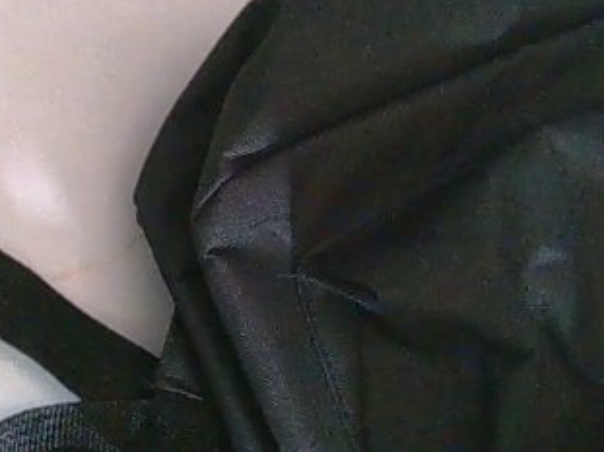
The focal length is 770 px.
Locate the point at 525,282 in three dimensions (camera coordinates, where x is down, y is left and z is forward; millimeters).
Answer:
(19, -74, 263)

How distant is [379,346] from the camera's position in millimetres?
242

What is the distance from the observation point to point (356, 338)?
23.9 centimetres

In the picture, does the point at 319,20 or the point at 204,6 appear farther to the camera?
the point at 204,6

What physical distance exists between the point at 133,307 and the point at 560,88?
17.7 centimetres

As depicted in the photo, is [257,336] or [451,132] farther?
[451,132]

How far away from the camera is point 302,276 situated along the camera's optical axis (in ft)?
0.771

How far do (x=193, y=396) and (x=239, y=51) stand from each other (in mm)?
109

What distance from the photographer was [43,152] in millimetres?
249

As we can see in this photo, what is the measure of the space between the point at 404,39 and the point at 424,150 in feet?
0.125

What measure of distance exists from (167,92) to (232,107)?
0.067 meters

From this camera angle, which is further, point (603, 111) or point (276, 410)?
point (603, 111)

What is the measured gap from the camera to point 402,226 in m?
0.253

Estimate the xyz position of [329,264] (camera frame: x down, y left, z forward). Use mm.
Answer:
(12, -8, 241)

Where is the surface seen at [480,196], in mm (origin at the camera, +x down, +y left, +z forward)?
(-10, -60, 265)

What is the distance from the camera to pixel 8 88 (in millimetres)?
247

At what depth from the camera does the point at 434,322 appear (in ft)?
0.806

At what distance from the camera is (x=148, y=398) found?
233mm

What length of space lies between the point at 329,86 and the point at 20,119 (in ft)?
0.337

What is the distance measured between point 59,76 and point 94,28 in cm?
2.4

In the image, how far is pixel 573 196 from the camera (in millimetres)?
279
